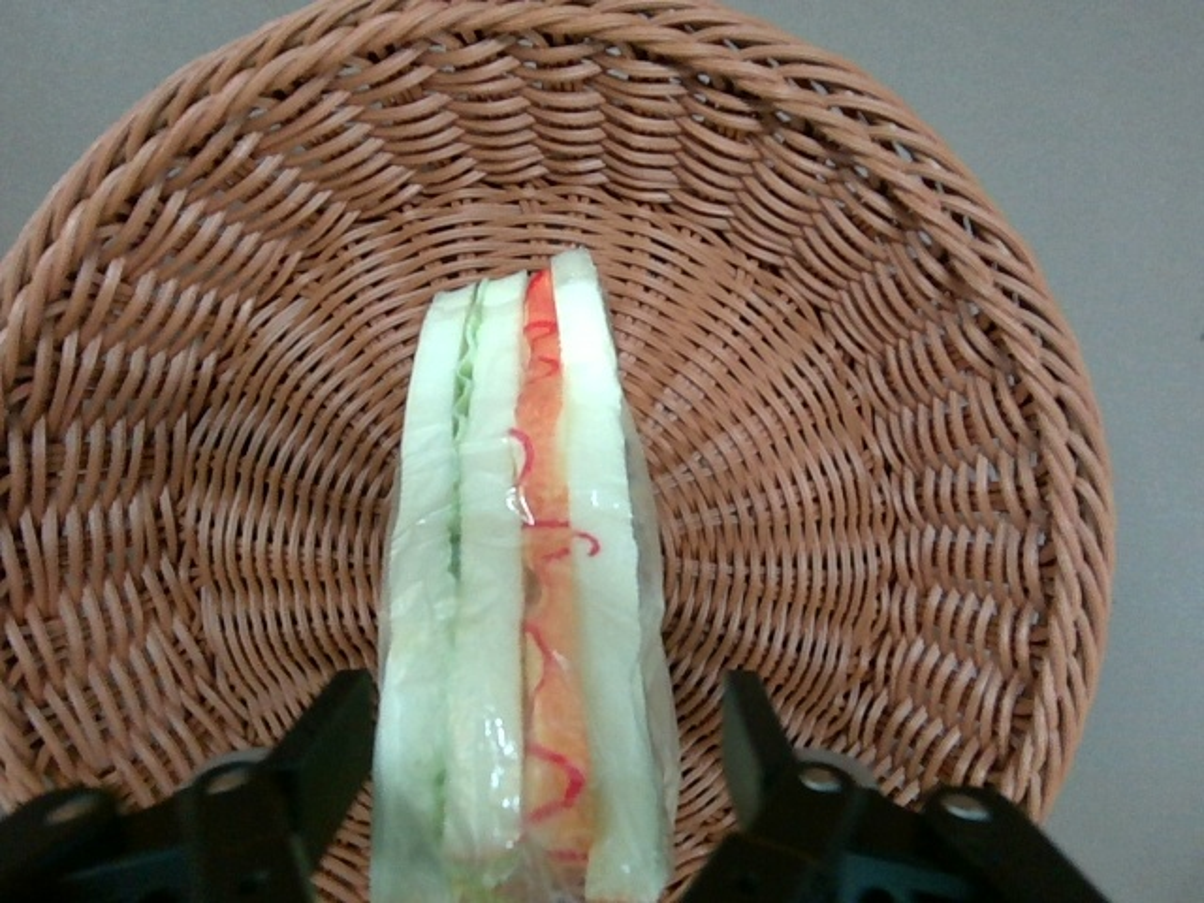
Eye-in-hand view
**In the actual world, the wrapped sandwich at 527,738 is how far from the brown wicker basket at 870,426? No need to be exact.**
Roughly 14 centimeters

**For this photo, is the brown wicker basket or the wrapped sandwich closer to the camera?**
The wrapped sandwich

